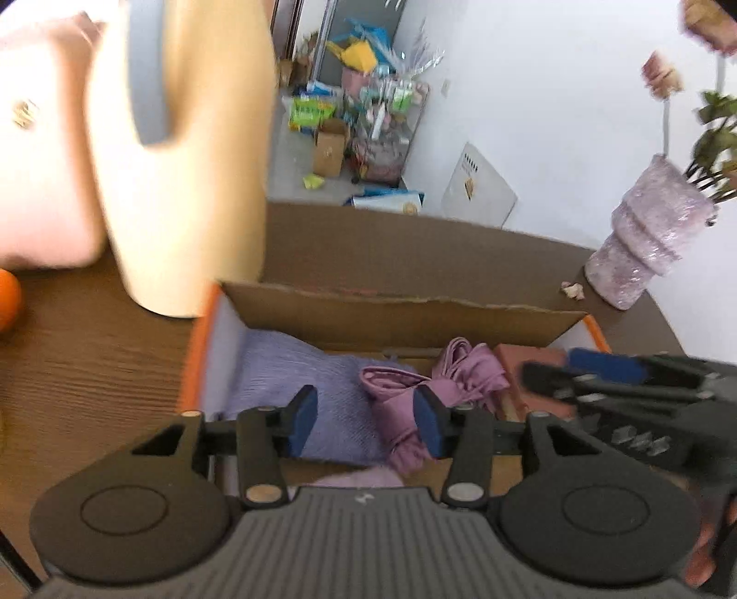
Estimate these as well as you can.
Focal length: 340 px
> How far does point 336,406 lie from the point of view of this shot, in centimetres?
It's about 20.4 centimetres away.
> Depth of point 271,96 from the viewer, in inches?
Somewhere near 7.6 inches.
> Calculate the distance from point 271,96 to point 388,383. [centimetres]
Roughly 20.6 centimetres.
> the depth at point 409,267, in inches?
Point 409,267 sits about 14.6 inches away.
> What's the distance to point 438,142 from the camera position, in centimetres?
147.7 centimetres, roughly.
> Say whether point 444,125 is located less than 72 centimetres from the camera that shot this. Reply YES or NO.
NO
